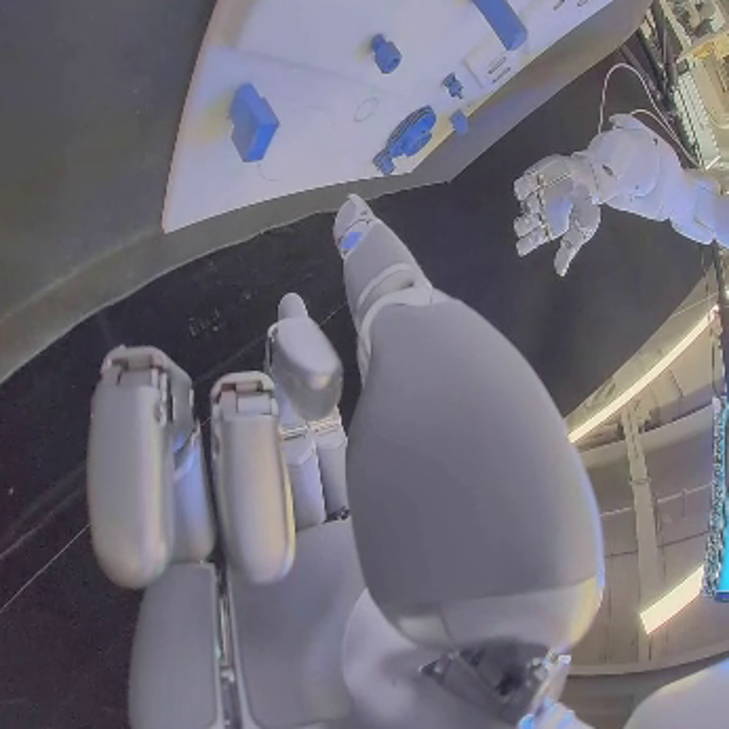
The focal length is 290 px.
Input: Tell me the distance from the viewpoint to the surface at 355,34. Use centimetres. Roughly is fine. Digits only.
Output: 10
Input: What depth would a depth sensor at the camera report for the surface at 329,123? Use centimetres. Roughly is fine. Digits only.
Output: 18
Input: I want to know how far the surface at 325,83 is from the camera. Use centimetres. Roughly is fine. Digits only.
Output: 14
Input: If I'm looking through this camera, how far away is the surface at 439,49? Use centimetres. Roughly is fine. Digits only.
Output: 16
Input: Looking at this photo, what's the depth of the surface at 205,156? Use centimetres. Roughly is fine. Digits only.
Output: 13
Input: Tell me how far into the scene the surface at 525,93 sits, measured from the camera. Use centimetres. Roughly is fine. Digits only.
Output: 38
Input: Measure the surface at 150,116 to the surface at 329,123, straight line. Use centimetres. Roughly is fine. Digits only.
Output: 13
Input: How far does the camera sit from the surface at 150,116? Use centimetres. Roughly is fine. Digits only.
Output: 9
